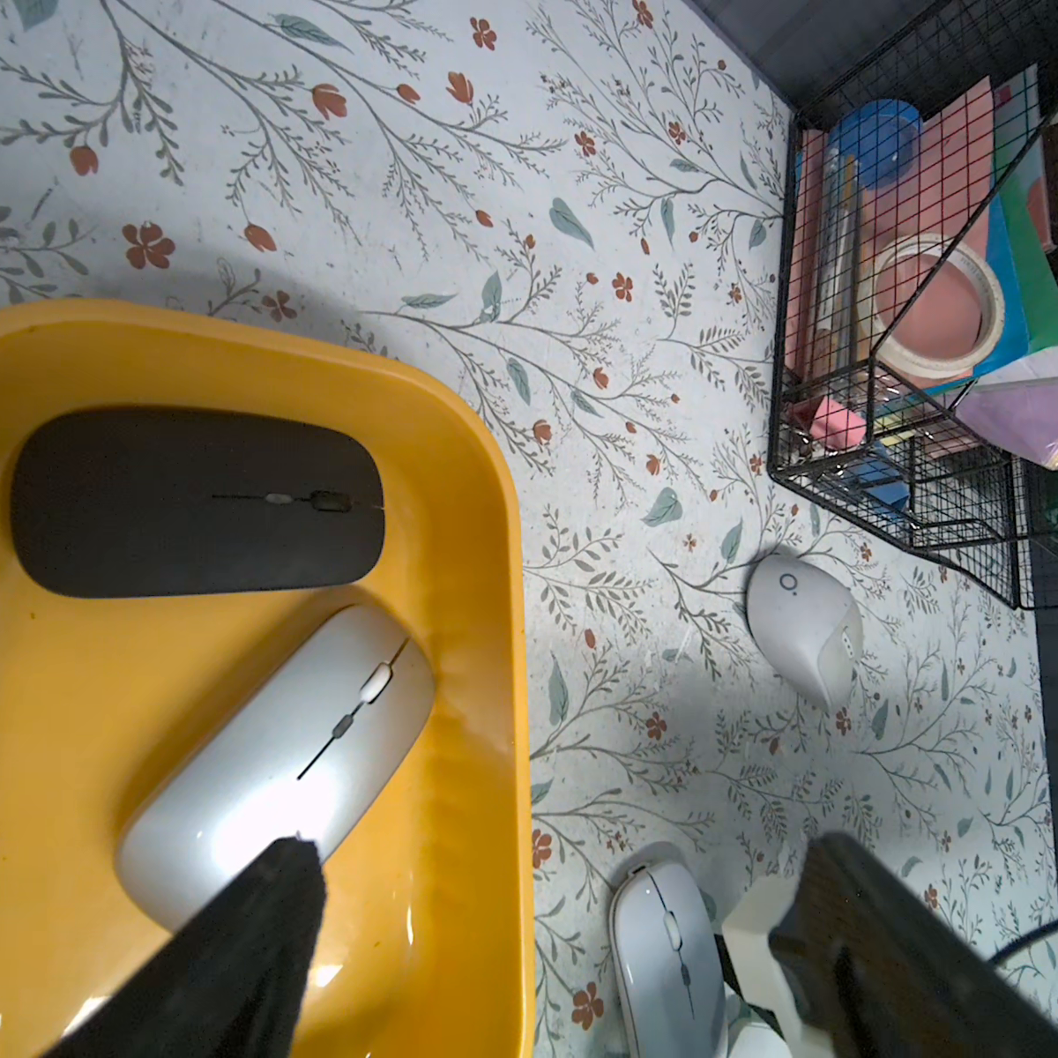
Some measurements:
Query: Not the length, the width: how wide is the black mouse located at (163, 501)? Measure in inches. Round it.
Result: Approx. 2 in
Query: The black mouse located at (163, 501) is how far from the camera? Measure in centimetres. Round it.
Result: Approx. 18 cm
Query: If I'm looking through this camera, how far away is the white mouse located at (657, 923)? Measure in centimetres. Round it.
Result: Approx. 28 cm
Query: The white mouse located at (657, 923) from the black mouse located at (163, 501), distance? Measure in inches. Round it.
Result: Approx. 10 in
